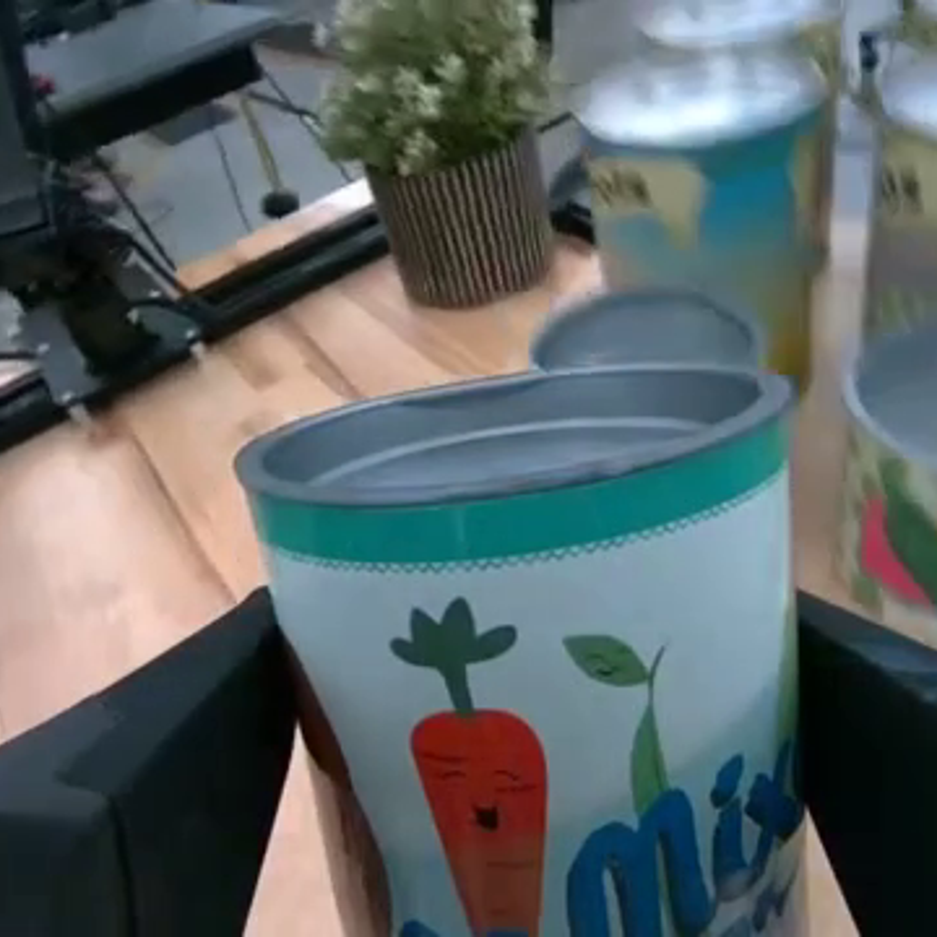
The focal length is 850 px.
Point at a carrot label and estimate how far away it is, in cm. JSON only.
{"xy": [529, 649], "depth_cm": 7.2}
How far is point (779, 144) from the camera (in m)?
0.223
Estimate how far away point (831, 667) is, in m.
0.087
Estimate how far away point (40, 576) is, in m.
0.538
